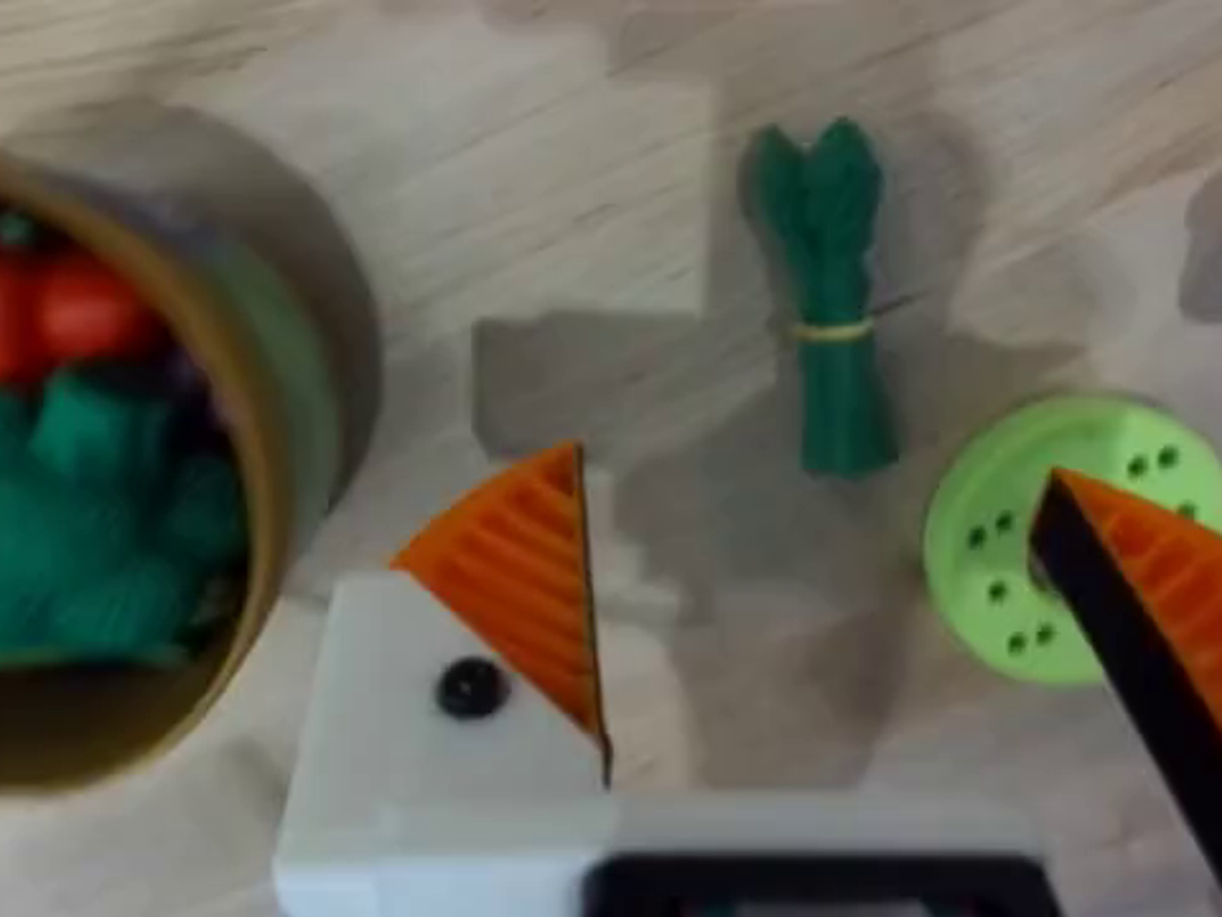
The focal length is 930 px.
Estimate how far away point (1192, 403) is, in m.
0.281
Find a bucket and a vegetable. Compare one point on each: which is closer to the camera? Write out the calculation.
Bucket: pixel (283, 357), depth ~ 21.2 cm
Vegetable: pixel (828, 291), depth ~ 25.1 cm
Comparison: 21.2 < 25.1
Closer to the camera: bucket
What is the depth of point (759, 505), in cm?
29.2
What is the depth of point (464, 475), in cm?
29.0
